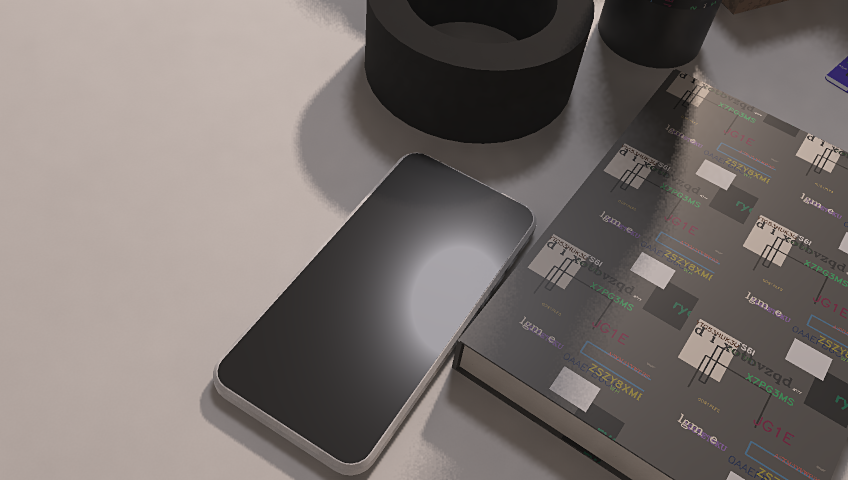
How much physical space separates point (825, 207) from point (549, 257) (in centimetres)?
13.5

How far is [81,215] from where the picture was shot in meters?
0.36

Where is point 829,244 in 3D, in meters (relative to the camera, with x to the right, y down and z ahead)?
(0.178, 0.002, 0.360)

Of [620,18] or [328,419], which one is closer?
[328,419]

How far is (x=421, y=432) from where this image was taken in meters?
0.32

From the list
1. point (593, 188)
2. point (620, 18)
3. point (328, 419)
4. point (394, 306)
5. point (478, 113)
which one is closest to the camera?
point (328, 419)

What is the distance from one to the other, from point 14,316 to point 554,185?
0.804 ft

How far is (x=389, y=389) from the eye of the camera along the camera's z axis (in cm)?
31.7

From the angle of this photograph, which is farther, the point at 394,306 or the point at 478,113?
the point at 478,113

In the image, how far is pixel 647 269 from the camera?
0.34 m

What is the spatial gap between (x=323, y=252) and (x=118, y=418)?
104mm

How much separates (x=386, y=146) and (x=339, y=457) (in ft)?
0.54

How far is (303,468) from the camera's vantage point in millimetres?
304

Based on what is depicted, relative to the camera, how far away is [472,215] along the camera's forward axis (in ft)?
1.22

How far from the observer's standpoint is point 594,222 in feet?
1.17

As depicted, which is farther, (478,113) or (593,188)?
(478,113)

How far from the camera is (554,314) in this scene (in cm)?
32.7

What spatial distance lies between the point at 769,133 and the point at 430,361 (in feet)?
0.68

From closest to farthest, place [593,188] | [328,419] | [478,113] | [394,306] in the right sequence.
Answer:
[328,419]
[394,306]
[593,188]
[478,113]

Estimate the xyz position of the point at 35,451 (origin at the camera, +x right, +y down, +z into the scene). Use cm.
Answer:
(-14.2, 7.7, 30.0)

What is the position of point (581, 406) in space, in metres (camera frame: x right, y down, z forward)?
(0.058, 0.061, 0.303)

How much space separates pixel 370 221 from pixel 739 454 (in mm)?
176

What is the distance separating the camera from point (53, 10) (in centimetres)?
44.5
